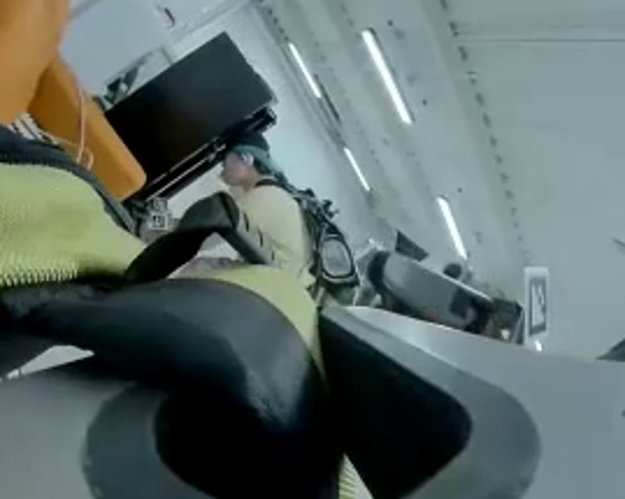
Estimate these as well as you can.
Need depth of the surface at [266, 121] from the camera. Measure in feet. Use a full sentence.

The depth at the surface at [266, 121] is 4.4 feet.

What's the depth to the surface at [115, 61]? Measure in feet. Use a full sentence.

The camera is separated from the surface at [115, 61] by 3.3 feet.

Taking 4.9 feet as the threshold, is the surface at [479, 63] beyond it from the camera?

Yes

What distance separates the surface at [405, 89] from the camera? Measure in feet. Use a full sentence.

Relative to the camera, the surface at [405, 89] sits at a depth of 11.0 feet.

Is the surface at [556, 40] nearer to the camera than the surface at [435, 100], or the other way round? Use a full sentence.

Of the two, the surface at [435, 100] and the surface at [556, 40], the one nearest the camera is the surface at [556, 40].

